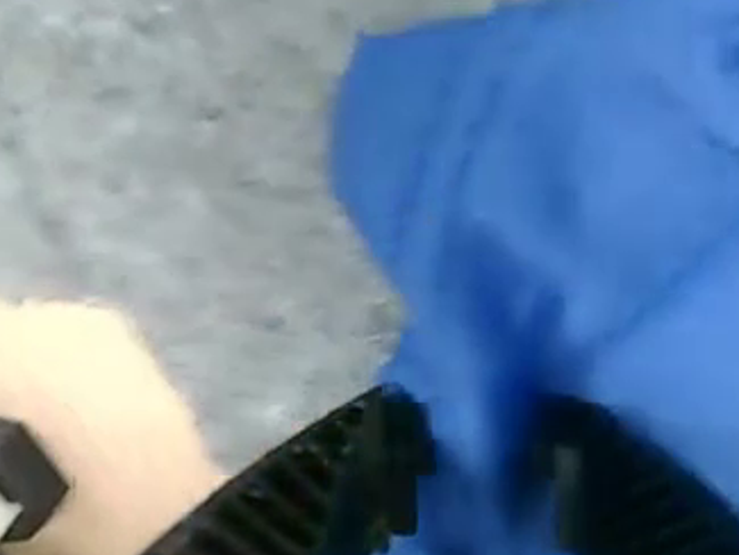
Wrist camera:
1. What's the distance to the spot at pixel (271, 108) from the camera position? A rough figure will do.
11 cm
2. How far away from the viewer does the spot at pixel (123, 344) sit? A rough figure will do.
14 cm
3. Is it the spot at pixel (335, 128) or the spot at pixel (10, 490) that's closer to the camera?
The spot at pixel (335, 128)
